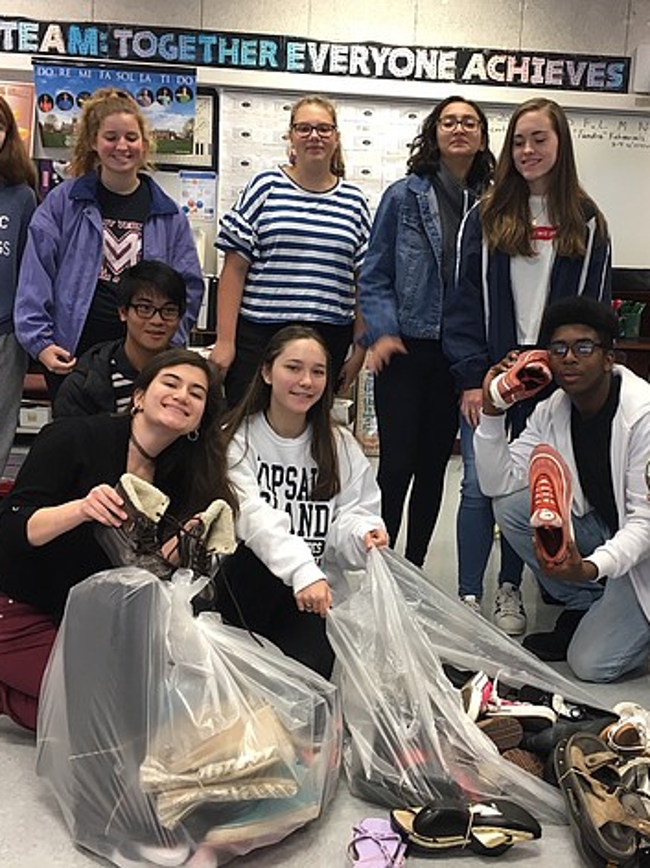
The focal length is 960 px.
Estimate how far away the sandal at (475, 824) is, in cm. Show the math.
Edge pixels: (401, 836), (539, 823)
Real span ≈ 25.2 cm
Apparent span = √((539 − 401)² + (836 − 823)²) = 139 px
Distance from the camera = focal length × real span / apparent span = 960 × 25.2 / 139 = 174.0 cm
